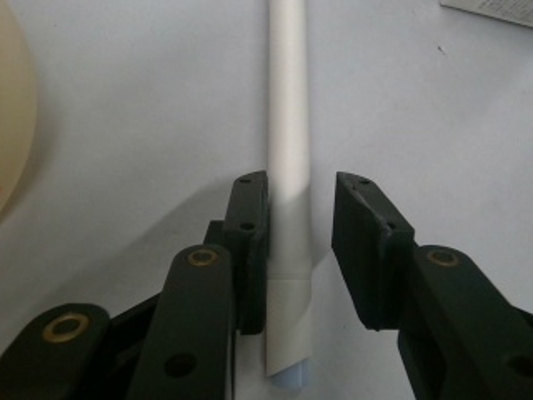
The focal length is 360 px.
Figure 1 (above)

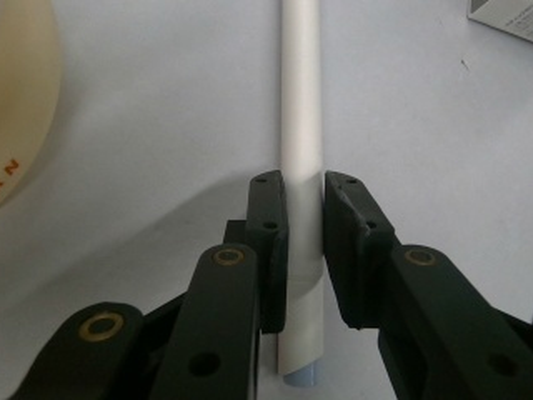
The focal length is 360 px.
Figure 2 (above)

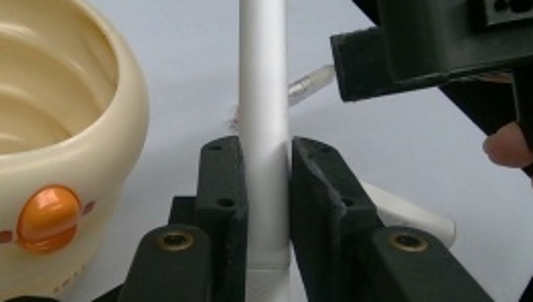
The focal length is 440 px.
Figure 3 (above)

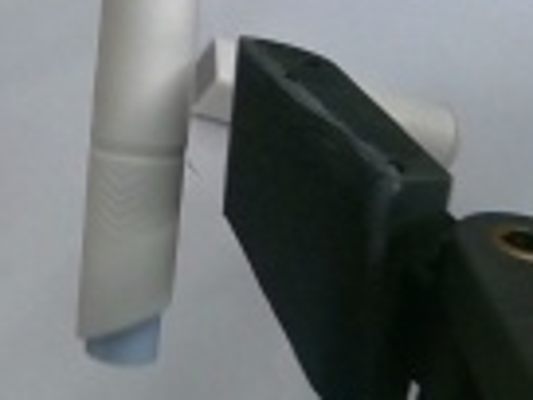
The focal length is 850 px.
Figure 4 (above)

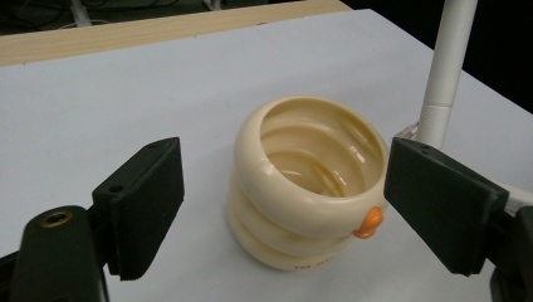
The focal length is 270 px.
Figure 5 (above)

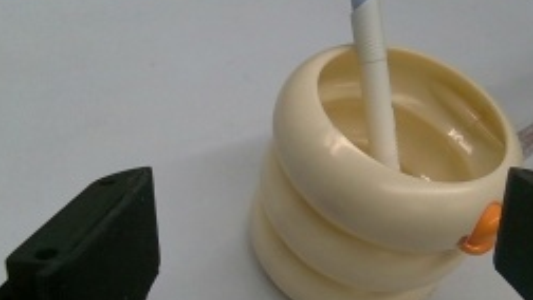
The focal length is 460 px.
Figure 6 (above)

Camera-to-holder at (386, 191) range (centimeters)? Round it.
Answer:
About 15 cm.
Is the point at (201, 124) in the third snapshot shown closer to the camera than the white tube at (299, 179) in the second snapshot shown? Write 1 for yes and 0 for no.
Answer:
0
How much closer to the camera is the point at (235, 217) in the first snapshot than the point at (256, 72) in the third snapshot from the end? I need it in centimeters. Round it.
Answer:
2 cm.
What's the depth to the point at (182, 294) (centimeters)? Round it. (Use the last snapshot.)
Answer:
About 21 cm.
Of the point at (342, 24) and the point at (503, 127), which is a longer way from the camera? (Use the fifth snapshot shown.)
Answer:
The point at (342, 24).
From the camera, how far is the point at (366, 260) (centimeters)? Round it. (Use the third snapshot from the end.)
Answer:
About 9 cm.
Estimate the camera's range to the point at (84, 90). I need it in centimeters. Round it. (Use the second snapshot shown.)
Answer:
About 10 cm.
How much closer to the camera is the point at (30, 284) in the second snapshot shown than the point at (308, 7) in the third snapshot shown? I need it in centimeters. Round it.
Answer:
37 cm.
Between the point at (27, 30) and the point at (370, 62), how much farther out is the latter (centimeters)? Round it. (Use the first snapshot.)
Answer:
About 3 cm.
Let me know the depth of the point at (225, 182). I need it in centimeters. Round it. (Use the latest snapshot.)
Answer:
About 26 cm.
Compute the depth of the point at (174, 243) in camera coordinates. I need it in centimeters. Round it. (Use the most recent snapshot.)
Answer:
About 23 cm.
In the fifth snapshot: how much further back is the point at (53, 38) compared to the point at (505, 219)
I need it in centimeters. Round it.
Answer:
About 29 cm.
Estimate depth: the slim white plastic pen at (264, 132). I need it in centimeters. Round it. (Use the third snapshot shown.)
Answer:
About 10 cm.
